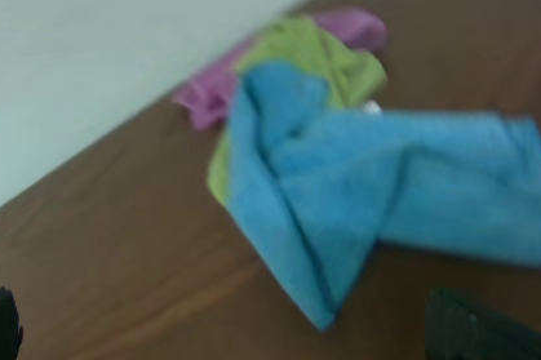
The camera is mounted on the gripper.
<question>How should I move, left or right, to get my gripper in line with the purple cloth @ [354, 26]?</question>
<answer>Right!</answer>
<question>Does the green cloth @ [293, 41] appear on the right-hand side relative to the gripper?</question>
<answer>Yes</answer>
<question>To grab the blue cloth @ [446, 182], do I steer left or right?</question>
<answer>Right, judging by the image.</answer>
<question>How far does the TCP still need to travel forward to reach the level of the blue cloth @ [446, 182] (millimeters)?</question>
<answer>Estimated 167 millimeters.</answer>
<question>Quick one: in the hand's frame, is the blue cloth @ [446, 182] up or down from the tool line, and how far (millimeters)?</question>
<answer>You'd move 48 millimeters down.</answer>
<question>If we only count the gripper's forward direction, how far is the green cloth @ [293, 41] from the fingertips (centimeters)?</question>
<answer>Estimated 31.0 centimeters.</answer>
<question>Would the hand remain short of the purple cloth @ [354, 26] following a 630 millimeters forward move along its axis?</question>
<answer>No</answer>
